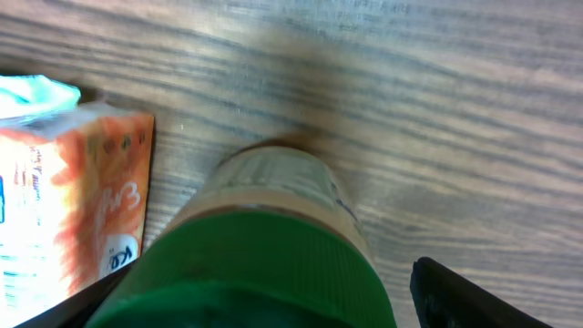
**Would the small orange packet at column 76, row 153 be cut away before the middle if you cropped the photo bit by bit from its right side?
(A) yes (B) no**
B

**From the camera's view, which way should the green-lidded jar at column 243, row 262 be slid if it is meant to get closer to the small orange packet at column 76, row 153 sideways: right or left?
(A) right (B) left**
B

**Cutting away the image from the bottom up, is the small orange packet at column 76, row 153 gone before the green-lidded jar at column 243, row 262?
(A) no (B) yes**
A

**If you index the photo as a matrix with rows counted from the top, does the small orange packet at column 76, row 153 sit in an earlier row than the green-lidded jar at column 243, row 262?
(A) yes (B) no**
A

